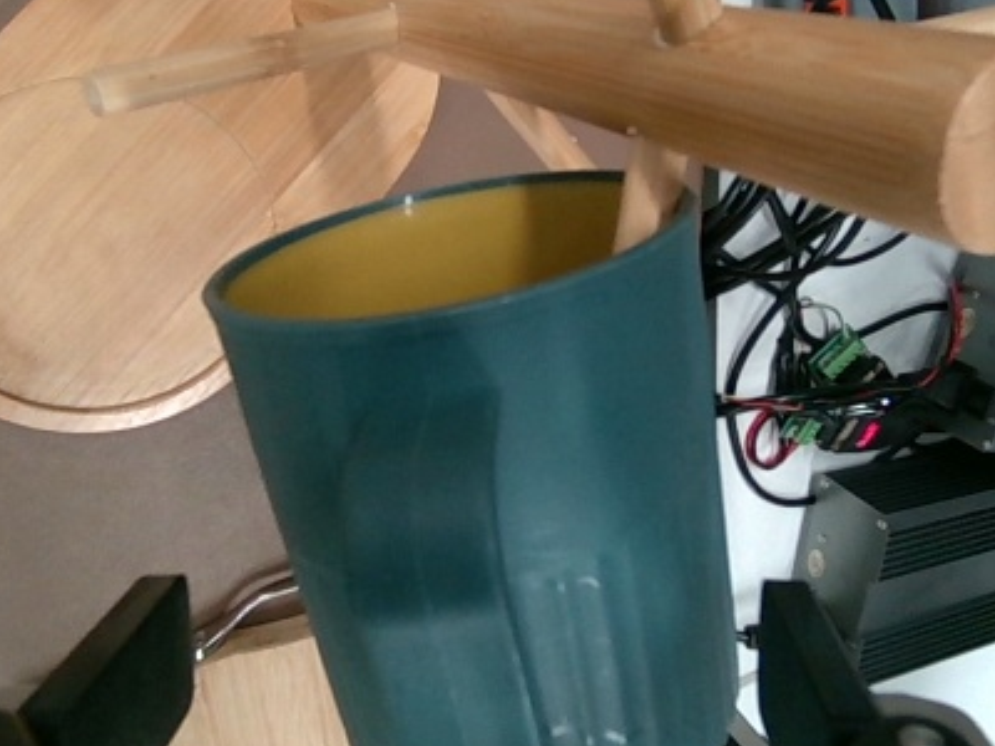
1. Tell me whether the thick post near x=727, y=75 is left or right of the end effector.
right
2. Along the viewing direction, how far away is the thick post near x=727, y=75, in centimeters?
13.1
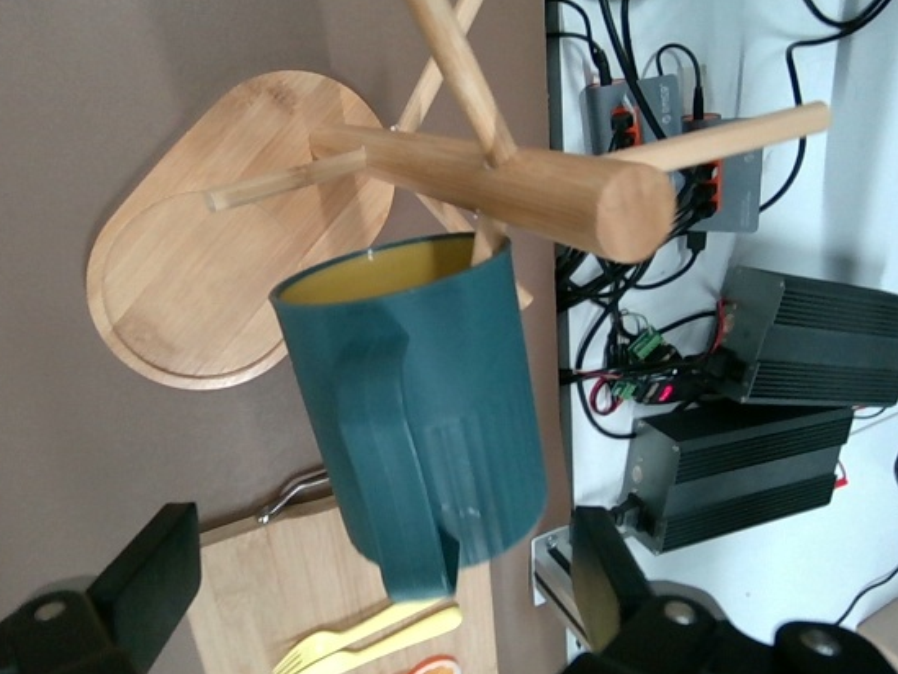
3. Along the viewing direction, how far away is the cup near x=411, y=395, in centimeters?
18.0
